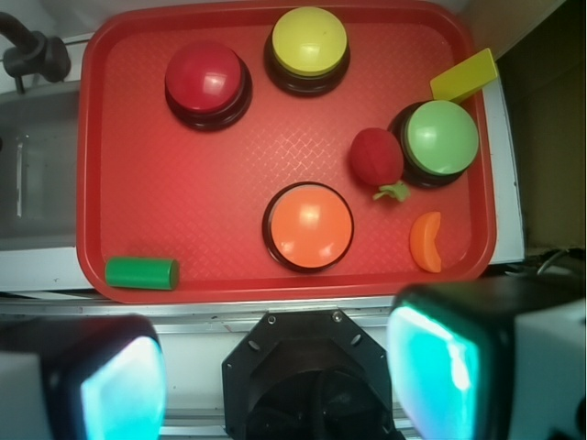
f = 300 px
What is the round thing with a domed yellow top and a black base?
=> A push button
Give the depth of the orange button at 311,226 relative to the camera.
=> 0.264 meters
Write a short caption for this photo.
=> Four colourful push buttons and a few small toy-like objects sit on a red tray.
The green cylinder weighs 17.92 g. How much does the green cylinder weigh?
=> The green cylinder weighs 17.92 g.
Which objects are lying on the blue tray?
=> The tray is red, not blue.
